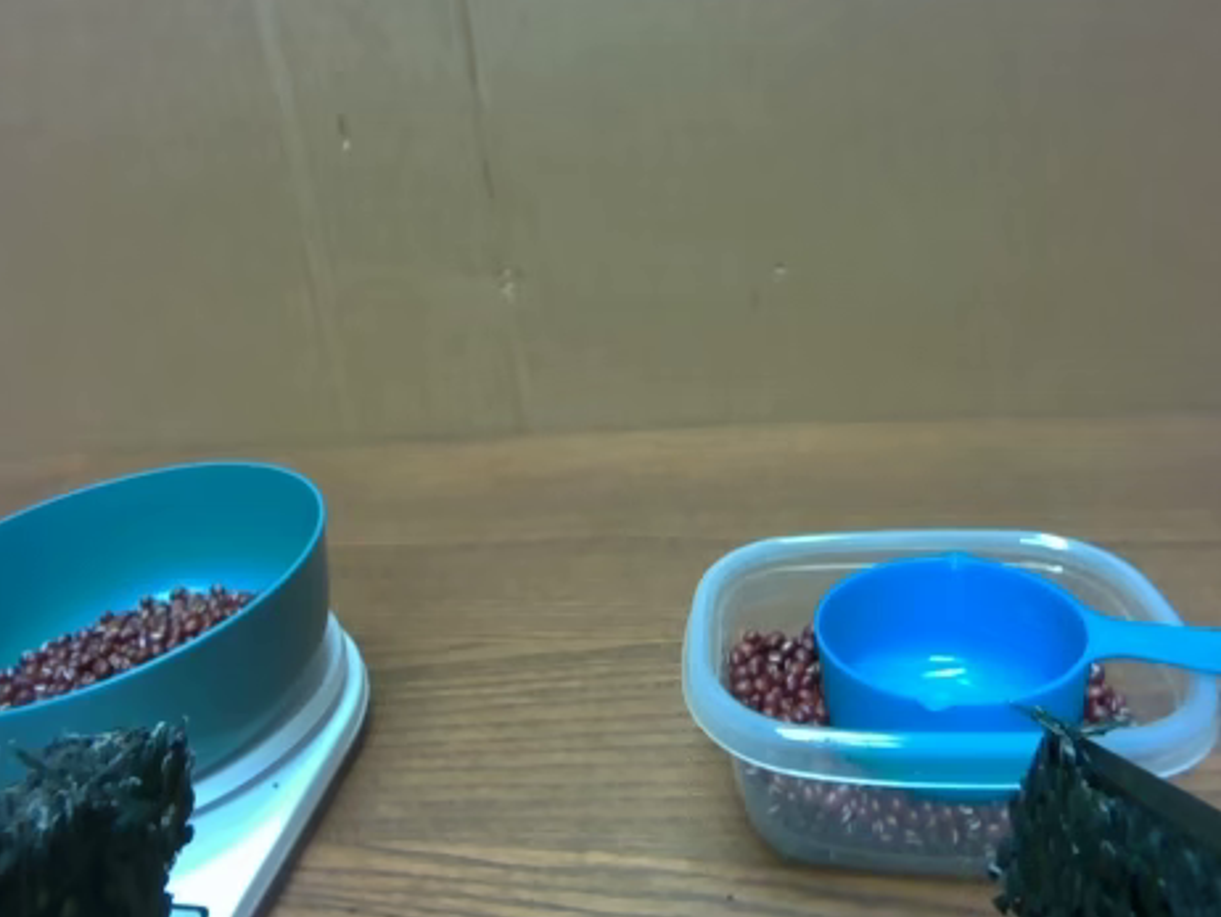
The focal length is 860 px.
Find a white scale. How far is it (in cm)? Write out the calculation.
Location: (262, 791)
Edge pixels: (226, 764), (310, 814)
Size in pixels = √((310 − 226)² + (814 − 764)²) = 98 px
Real size ≈ 3.6 cm
Distance from the camera = focal length × real size / size in pixels = 860 × 3.6 / 98 = 31.6 cm
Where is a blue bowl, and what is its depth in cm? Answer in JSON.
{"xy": [210, 524], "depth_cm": 39.2}
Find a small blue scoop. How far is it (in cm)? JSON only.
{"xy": [963, 643], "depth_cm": 32.1}
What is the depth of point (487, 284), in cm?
61.5
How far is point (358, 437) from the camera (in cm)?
68.2
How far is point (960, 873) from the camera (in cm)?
27.6
